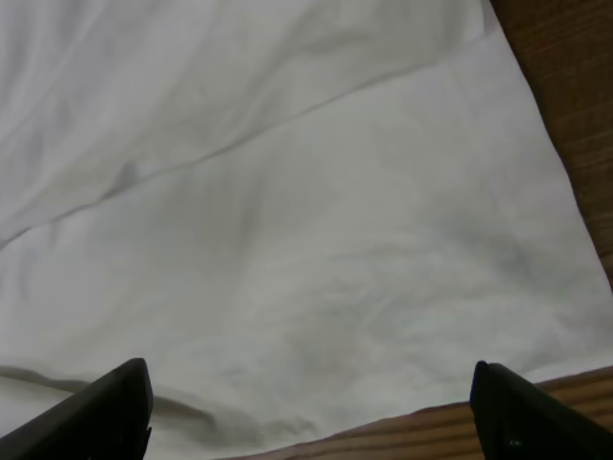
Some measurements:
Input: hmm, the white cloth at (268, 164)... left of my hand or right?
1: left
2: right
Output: 1
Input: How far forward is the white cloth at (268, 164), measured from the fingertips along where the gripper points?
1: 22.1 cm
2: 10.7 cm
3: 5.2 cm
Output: 2
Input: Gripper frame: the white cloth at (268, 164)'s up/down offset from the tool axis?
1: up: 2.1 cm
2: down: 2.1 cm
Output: 1
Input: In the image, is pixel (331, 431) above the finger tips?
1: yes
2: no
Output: 2
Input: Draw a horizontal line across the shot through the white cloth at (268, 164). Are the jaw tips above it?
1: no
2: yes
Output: 1
